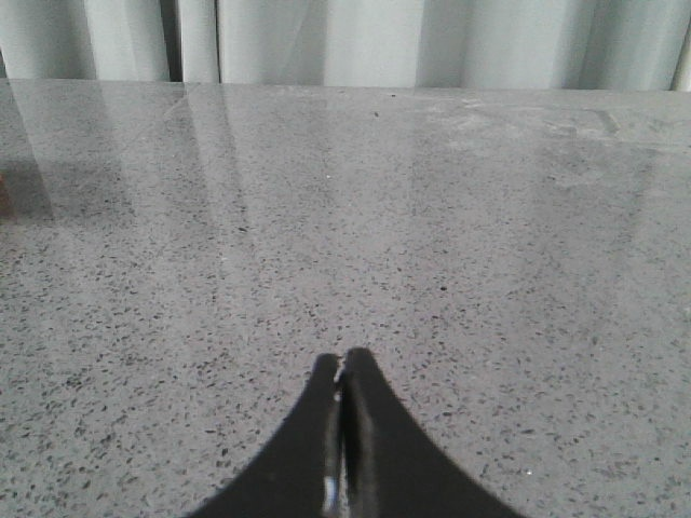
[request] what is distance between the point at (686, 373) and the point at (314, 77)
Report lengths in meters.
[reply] About 0.522 meters
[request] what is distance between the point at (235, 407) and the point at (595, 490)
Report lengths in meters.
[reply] About 0.126 meters
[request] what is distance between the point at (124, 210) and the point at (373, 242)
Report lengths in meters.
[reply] About 0.161 meters
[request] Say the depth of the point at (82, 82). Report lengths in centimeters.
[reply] About 62.4 centimeters
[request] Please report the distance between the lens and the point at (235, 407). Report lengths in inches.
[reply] About 7.9 inches
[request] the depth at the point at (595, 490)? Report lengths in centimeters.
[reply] About 17.3 centimeters
